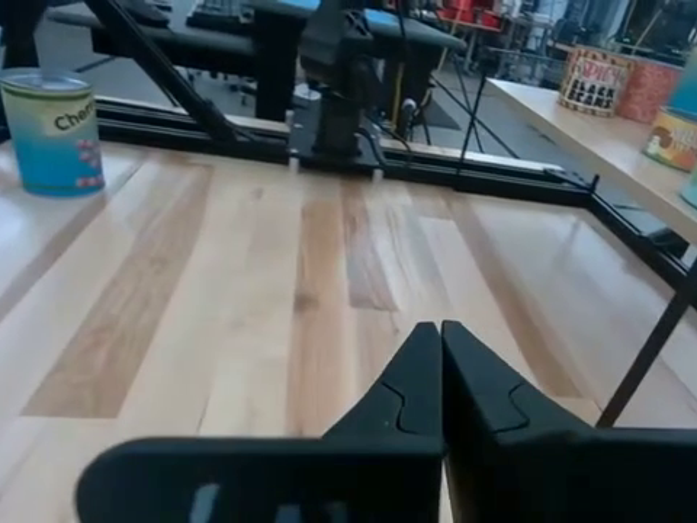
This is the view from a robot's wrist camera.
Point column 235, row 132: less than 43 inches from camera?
Yes
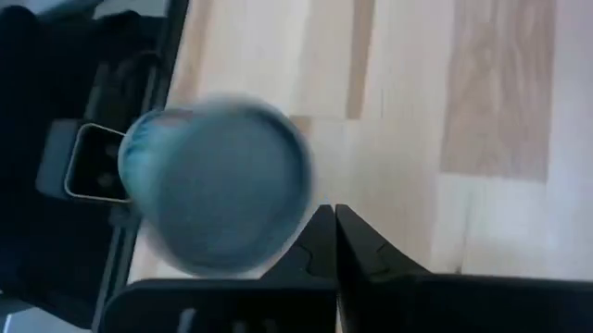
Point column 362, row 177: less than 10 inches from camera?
Yes
